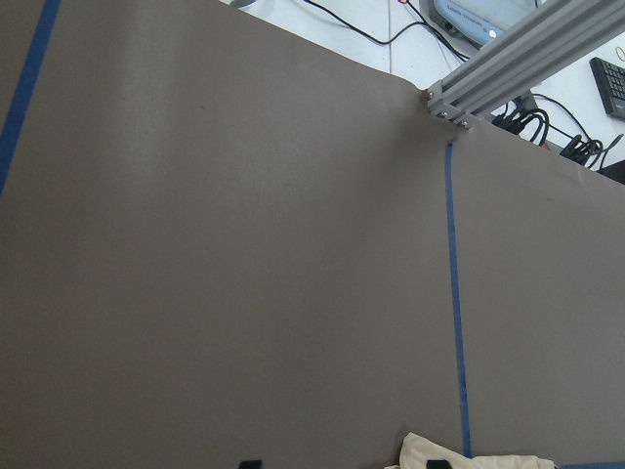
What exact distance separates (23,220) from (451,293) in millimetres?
368

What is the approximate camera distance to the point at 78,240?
0.971 feet

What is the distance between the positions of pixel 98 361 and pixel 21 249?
0.272ft

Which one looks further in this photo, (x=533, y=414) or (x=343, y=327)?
(x=533, y=414)

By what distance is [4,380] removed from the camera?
25.6cm

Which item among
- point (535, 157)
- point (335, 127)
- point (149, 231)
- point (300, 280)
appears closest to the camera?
point (149, 231)

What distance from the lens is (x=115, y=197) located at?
316mm

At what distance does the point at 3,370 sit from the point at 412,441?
0.295 metres

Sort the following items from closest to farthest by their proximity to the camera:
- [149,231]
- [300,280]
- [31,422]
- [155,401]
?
[31,422], [155,401], [149,231], [300,280]

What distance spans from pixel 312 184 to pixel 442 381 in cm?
21.4

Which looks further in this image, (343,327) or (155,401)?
(343,327)

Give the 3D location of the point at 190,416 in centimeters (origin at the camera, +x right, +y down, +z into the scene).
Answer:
(-8.1, 11.9, 30.0)

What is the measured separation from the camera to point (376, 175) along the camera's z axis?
449 mm

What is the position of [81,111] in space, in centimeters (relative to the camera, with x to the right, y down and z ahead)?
(-16.3, -8.8, 32.0)

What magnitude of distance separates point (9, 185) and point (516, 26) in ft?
1.421

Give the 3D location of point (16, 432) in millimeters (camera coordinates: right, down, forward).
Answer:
(-166, 109, 252)

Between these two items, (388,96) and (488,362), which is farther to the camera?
(388,96)

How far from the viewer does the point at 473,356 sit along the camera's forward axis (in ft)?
1.449

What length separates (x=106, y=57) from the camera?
0.341m

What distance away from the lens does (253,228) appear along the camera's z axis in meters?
0.364

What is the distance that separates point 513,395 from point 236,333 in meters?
0.298

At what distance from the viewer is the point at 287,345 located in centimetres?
34.9

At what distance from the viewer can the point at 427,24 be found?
2.465 ft
